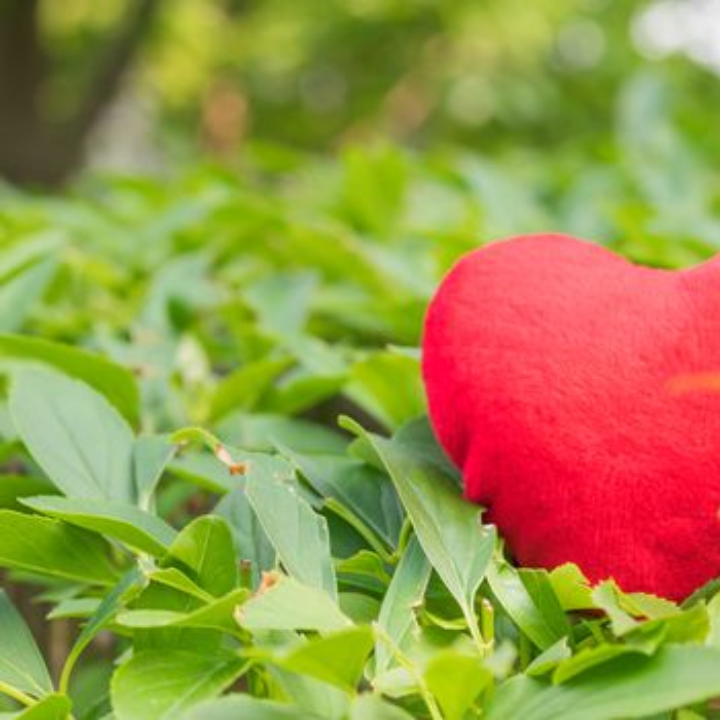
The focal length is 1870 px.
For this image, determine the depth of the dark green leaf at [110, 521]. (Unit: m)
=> Close to 0.418 metres.
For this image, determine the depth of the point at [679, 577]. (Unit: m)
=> Close to 0.429 metres.
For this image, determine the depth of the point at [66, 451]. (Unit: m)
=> Close to 0.466 metres.
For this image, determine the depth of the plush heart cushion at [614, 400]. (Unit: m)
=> Close to 0.435 metres.
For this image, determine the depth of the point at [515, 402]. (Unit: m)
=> Close to 0.436 metres.
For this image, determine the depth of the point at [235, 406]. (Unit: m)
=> Close to 0.576 metres.
